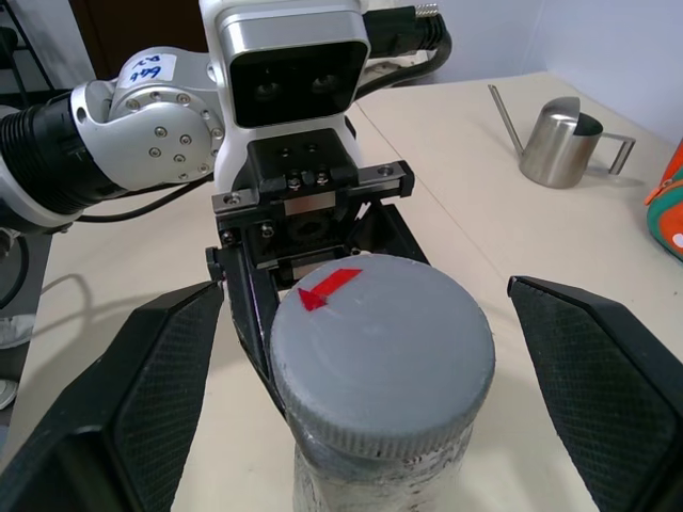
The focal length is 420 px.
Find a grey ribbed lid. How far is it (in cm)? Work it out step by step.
Position in the image: (382, 356)
Edges: (272, 356), (494, 356)
Span in the image = 494 - 272 = 222 px
True span ≈ 4.5 cm
Distance = focal length × true span / span in the image = 420 × 4.5 / 222 = 8.5 cm
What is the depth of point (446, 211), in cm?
45.8
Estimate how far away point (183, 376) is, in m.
0.079
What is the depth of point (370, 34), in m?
0.133
